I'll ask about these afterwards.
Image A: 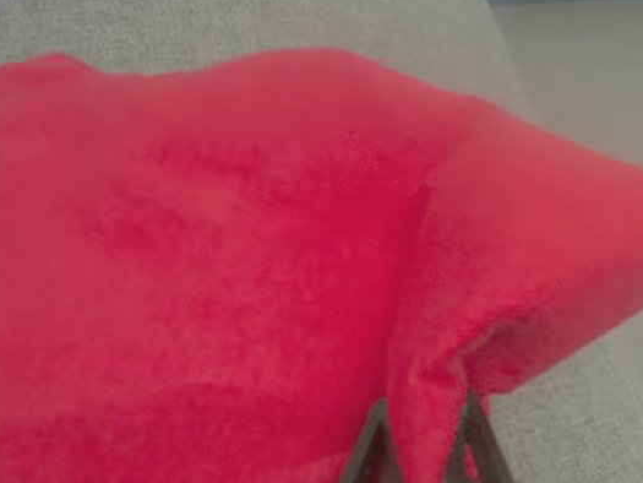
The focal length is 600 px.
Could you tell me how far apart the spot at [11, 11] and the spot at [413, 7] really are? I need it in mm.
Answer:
Looks like 153 mm.
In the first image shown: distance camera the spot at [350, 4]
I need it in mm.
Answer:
271 mm, roughly.
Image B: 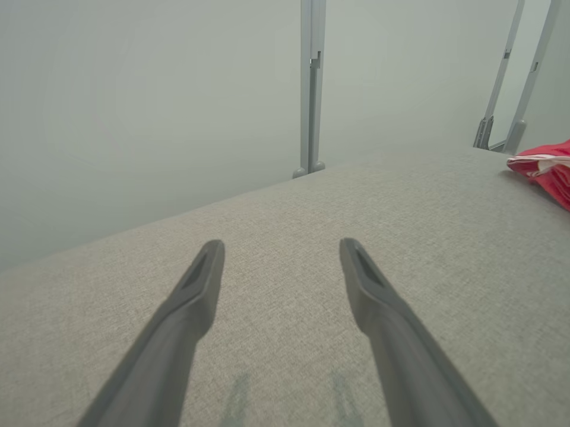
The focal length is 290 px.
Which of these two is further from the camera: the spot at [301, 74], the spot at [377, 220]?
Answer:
Looks like the spot at [301, 74].
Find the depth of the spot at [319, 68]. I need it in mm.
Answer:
Approximately 684 mm.
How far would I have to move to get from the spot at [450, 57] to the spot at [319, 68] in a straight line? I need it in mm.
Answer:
I'd say 560 mm.
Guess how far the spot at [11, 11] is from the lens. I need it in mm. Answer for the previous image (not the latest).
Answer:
The camera is 258 mm from the spot at [11, 11].
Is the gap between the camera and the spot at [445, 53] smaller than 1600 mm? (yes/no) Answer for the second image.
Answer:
yes
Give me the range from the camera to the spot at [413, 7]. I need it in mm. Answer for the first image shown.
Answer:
Close to 273 mm.
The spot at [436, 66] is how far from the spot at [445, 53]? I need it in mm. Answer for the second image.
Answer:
Approximately 50 mm.
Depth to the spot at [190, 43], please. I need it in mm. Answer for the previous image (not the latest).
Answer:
The depth is 251 mm.
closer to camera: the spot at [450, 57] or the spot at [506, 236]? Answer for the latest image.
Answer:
The spot at [506, 236] sits closer.
